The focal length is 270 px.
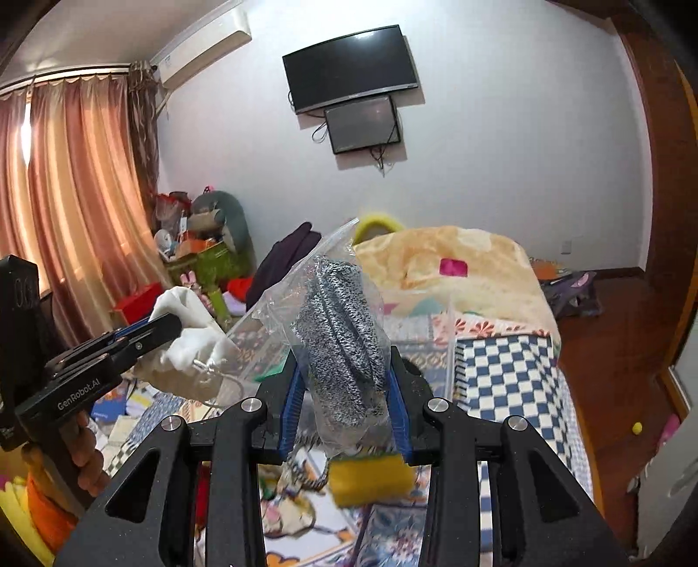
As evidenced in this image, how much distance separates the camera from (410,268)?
77.8 cm

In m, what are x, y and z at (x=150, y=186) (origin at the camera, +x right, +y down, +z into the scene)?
(-1.544, -0.832, 1.668)

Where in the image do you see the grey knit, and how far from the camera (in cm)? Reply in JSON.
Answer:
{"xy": [340, 331], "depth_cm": 10.5}

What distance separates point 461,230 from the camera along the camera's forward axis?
0.814 meters

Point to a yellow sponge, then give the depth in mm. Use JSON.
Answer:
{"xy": [370, 479], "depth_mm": 157}

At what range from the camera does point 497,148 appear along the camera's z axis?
1.192 meters

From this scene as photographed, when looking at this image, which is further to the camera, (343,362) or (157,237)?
(157,237)

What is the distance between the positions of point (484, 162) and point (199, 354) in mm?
1622

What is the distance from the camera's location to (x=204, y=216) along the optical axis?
170.0 cm

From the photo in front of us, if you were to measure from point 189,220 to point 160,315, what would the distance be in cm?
191.2

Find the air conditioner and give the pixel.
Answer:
(205, 44)

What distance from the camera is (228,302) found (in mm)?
1205

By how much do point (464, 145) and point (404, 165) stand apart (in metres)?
0.377

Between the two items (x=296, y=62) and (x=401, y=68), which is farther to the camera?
(x=296, y=62)

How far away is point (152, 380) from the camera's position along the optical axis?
157mm

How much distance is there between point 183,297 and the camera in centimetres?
18.3

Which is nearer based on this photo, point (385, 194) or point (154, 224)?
point (385, 194)

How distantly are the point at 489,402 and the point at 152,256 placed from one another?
2026 millimetres

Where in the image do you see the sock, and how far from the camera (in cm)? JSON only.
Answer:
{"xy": [183, 322], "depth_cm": 17.2}

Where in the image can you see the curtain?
[73, 196]

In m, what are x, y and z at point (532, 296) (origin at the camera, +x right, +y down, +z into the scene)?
(0.498, 0.017, 0.572)

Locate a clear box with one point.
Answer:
(435, 331)

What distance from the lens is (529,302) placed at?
54.9cm
